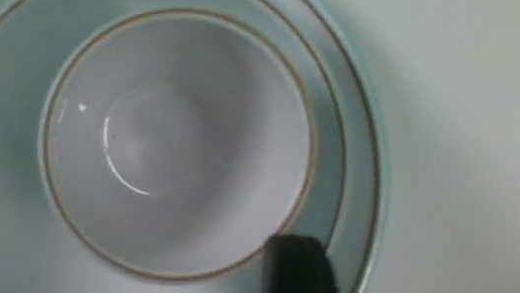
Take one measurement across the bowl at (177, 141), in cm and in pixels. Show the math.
Physical size ≈ 9.5 cm
Opposite edges: (178, 10), (178, 279)
Size in the image = 279 − 10 = 269 px
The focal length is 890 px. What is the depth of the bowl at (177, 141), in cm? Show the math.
Distance = focal length × physical size / size in the image = 890 × 9.5 / 269 = 31.4 cm
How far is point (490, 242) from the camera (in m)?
0.343
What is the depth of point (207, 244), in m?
0.317
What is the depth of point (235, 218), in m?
0.320
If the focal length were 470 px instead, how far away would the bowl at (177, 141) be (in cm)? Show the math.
Distance = focal length × physical size / size in the image = 470 × 9.5 / 269 = 16.6 cm
